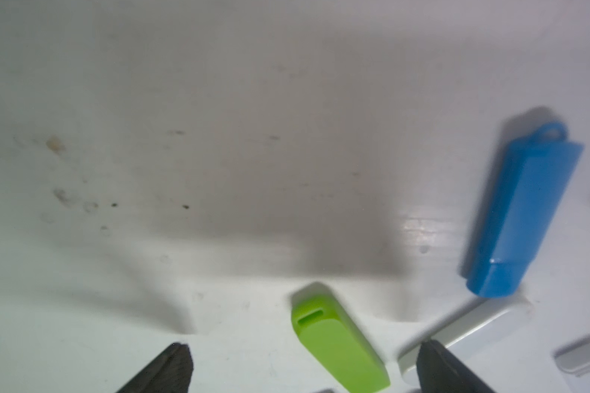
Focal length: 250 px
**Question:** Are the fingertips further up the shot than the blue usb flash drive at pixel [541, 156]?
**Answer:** no

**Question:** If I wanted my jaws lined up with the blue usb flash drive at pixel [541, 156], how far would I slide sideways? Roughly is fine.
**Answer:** 6 centimetres to the right

